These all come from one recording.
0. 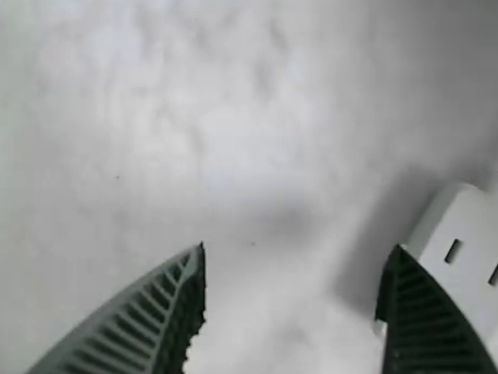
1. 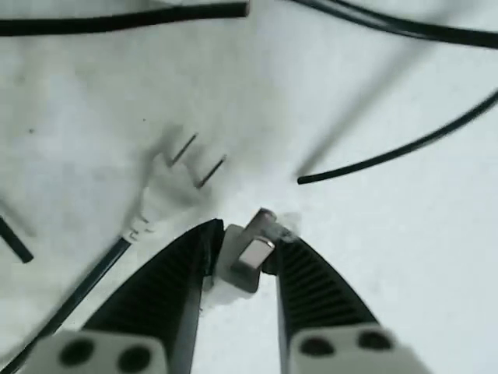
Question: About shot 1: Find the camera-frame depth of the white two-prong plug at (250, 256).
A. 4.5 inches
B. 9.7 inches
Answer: A

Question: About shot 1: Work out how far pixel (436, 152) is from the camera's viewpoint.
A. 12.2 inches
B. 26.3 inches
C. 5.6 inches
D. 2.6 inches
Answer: C

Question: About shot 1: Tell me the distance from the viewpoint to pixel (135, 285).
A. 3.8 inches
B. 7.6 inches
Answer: A

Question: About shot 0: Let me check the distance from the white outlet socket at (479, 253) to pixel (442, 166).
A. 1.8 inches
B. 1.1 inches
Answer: B

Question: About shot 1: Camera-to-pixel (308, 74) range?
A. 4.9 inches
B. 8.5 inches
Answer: A

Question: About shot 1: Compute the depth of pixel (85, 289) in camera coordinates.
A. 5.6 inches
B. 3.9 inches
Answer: A

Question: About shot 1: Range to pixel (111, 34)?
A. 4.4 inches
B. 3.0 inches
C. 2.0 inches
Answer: A

